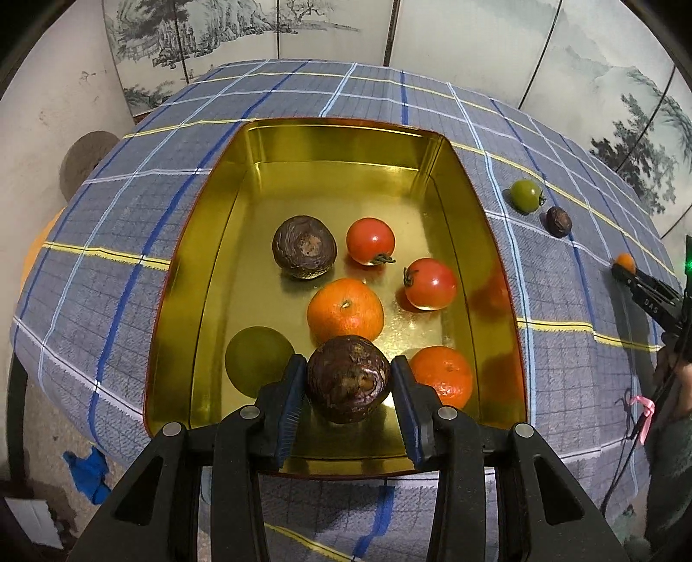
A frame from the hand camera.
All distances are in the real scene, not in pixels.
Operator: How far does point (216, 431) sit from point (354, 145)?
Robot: approx. 23 cm
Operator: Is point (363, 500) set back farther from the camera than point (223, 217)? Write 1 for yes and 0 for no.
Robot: 0
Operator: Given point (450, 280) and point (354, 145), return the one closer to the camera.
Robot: point (450, 280)
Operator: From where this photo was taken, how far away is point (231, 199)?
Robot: approx. 18 cm
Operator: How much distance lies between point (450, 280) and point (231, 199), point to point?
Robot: approx. 17 cm
